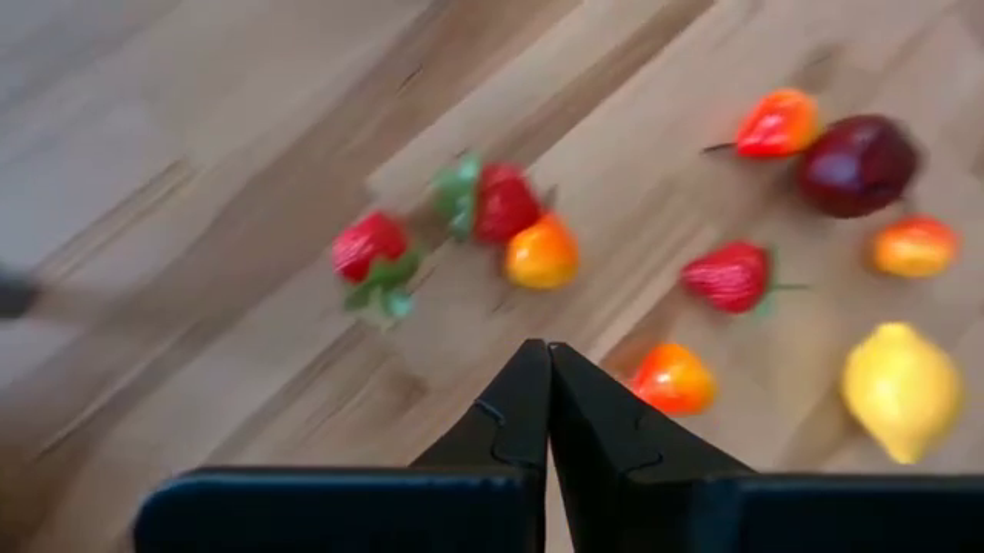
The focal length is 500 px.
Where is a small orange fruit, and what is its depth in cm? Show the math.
Position in the image: (917, 245)
Edge pixels: (916, 215), (916, 277)
Apparent size = 277 - 215 = 62 px
Physical size ≈ 3.1 cm
Depth = focal length × physical size / apparent size = 500 × 3.1 / 62 = 25.0 cm
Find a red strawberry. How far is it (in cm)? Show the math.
Position in the image: (729, 275)
Edge pixels: (698, 295), (770, 261)
Apparent size = √((770 - 698)² + (295 - 261)²) = 80 px
Physical size ≈ 3.3 cm
Depth = focal length × physical size / apparent size = 500 × 3.3 / 80 = 20.6 cm
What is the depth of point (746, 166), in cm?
25.3
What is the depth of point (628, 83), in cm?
24.6
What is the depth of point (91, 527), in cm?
18.6
